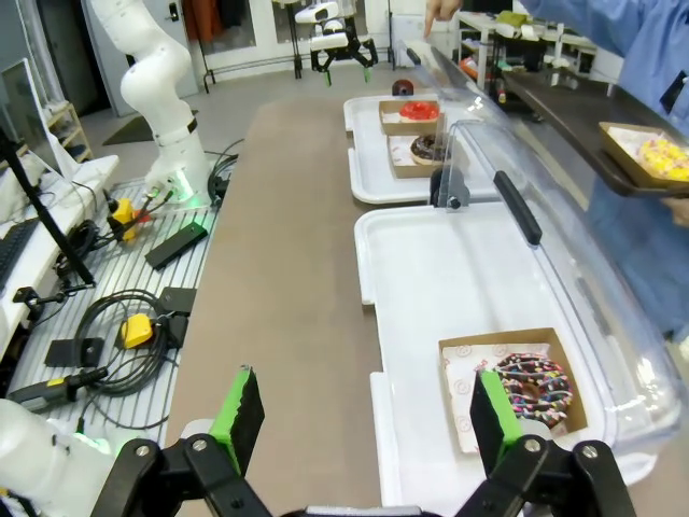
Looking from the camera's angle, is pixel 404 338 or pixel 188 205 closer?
pixel 404 338

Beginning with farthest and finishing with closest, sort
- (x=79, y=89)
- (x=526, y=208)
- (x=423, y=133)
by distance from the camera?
1. (x=79, y=89)
2. (x=423, y=133)
3. (x=526, y=208)

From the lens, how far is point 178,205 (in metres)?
0.932

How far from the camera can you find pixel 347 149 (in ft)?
2.626

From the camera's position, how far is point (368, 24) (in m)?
3.498

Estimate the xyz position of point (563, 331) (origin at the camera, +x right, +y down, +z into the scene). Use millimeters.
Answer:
(269, 80, 438)

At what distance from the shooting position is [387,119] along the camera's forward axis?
866mm

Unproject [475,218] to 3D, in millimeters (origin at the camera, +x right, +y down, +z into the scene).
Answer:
(199, -79, 599)

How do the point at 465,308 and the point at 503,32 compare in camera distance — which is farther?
the point at 503,32

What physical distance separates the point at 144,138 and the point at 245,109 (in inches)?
38.85

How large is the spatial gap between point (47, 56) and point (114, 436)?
16.592 feet

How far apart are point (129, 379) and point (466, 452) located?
56.0 cm

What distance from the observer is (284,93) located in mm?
3360

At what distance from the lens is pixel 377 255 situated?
55.9 centimetres

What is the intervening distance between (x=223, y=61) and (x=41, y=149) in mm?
3565

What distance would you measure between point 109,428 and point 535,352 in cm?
65.3

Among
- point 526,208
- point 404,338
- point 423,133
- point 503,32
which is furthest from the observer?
point 503,32

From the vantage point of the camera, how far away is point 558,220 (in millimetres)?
318

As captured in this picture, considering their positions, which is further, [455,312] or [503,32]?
[503,32]

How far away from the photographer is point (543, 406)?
0.339m

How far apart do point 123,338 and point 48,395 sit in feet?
0.633

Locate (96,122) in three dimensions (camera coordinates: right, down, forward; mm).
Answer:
(-3064, -1750, 3787)

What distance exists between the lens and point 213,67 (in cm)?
377.9
